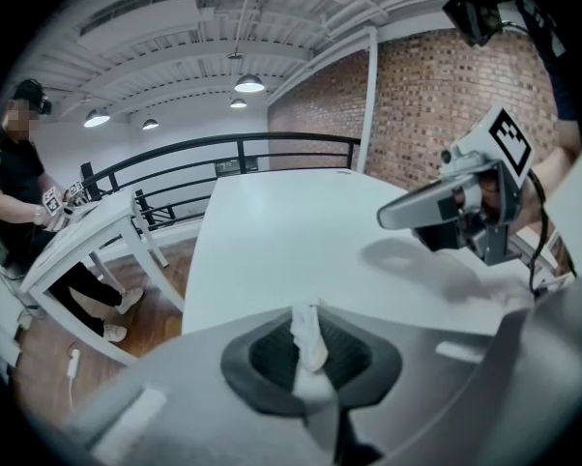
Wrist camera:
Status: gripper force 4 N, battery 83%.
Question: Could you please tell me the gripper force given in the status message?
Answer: The gripper force is given as 4 N.

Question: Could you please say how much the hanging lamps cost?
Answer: Sorry, the photo can't show that.

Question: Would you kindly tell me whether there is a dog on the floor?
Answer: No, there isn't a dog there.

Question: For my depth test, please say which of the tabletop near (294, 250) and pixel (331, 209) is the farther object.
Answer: Pixel (331, 209).

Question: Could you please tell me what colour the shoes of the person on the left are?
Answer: The shoes are white.

